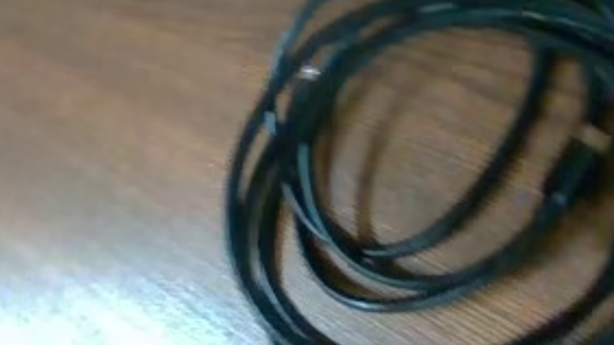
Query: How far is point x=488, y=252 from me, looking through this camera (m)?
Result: It's roughly 0.268 metres from the lens.
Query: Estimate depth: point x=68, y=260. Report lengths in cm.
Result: Its depth is about 42.0 centimetres.
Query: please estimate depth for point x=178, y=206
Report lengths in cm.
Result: Approximately 37.4 centimetres.
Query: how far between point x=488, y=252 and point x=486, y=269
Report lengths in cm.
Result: Approximately 0.9 centimetres.
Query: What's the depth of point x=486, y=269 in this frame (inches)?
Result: That's 10.3 inches.
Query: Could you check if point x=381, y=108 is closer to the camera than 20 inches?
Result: yep
